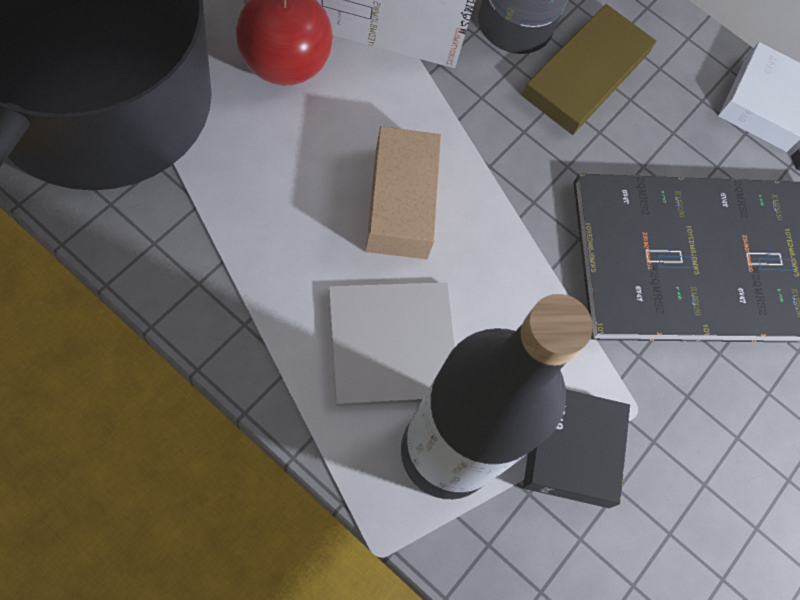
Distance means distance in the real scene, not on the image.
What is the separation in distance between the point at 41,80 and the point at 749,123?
0.650 metres

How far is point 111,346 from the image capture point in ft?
4.834

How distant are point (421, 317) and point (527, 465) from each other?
146mm

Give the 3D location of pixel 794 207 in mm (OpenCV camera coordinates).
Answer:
(359, -84, 779)

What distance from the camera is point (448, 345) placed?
69.9 cm

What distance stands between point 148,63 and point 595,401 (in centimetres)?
48.7

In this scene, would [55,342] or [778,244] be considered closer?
[778,244]

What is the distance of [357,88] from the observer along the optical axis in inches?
31.01

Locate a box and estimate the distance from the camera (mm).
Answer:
(588, 69), 804 mm

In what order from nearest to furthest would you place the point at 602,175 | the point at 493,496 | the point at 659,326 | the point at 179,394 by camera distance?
the point at 493,496 < the point at 659,326 < the point at 602,175 < the point at 179,394

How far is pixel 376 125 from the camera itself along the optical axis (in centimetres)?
77.6

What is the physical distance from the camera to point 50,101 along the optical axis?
0.740 m

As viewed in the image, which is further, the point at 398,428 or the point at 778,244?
the point at 778,244

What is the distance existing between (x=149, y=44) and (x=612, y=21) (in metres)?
0.437

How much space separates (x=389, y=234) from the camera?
0.696 metres

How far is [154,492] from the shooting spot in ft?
4.578

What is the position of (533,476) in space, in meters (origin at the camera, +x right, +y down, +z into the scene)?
(0.102, 0.134, 0.651)

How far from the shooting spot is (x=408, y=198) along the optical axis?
71.0cm
